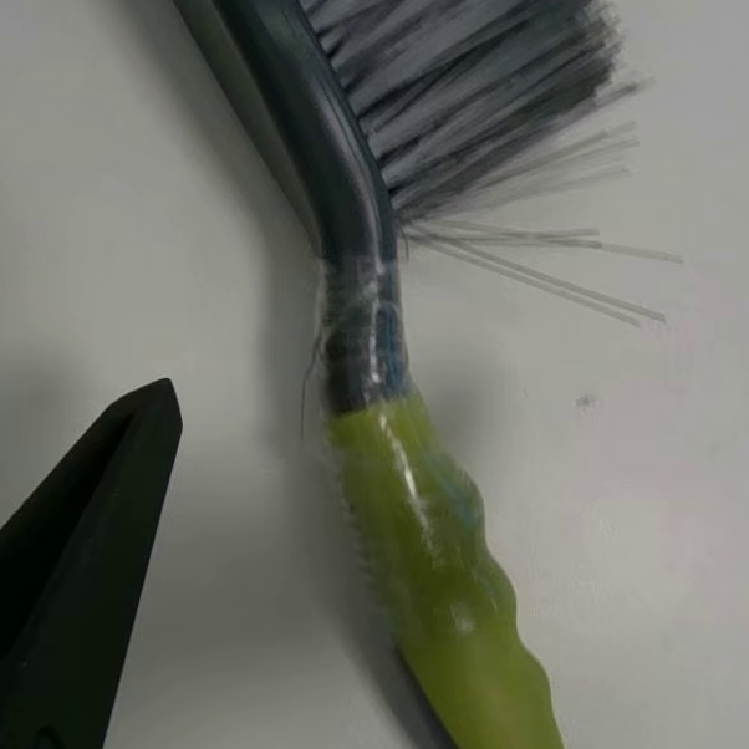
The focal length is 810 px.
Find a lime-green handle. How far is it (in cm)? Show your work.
Pixel: (412, 495)
Opposite edges: (403, 657), (514, 617)
Size in pixels = sqrt((514 - 403)^2 + (657 - 617)^2) = 118 px
True size: about 2.5 cm
Distance from the camera = focal length * true size / size in pixels = 810 * 2.5 / 118 = 17.2 cm
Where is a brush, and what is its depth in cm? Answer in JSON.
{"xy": [406, 85], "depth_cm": 15.8}
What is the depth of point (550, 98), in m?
0.165
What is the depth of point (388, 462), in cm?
15.8
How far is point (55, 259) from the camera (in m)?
0.178
